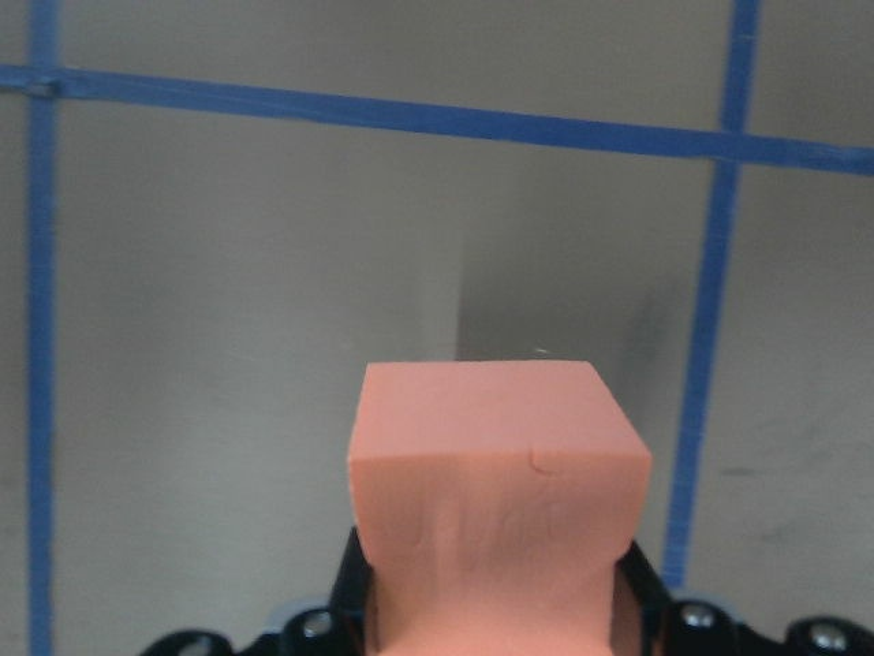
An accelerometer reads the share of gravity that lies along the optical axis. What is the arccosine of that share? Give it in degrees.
7
